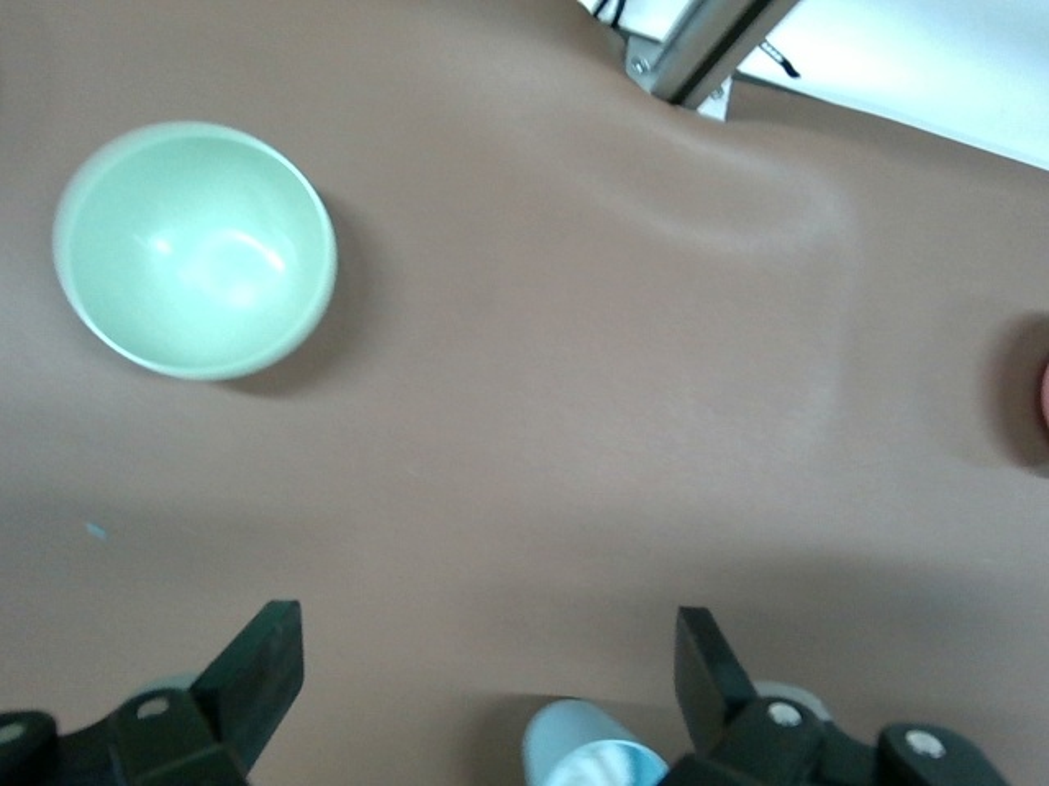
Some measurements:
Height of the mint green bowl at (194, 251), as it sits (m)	0.056
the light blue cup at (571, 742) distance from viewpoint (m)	0.340
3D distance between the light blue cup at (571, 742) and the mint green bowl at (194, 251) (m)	0.352
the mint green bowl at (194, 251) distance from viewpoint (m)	0.372
